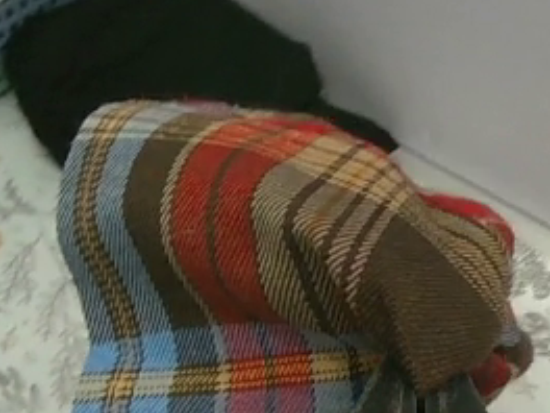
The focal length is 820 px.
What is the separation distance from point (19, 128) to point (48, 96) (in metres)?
0.046

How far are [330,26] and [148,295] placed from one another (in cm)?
42.6

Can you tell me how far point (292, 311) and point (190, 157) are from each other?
0.106 feet

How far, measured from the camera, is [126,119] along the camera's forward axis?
15.5cm

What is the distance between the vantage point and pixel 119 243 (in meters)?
0.147

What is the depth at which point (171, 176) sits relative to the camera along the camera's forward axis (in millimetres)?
146

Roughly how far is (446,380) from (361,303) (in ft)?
0.058

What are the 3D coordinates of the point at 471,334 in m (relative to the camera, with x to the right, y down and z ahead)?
(0.032, 0.021, 0.130)

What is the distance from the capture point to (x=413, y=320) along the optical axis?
125 mm

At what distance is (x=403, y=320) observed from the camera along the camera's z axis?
12.4cm

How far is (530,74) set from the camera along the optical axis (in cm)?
45.8

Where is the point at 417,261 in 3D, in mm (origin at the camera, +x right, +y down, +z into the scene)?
(23, 9, 129)

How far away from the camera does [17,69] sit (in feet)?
1.876

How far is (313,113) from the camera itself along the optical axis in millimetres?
563

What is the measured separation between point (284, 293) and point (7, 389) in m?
0.388

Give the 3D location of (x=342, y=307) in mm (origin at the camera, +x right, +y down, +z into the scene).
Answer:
(11, 16, 130)

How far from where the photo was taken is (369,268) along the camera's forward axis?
0.411 ft
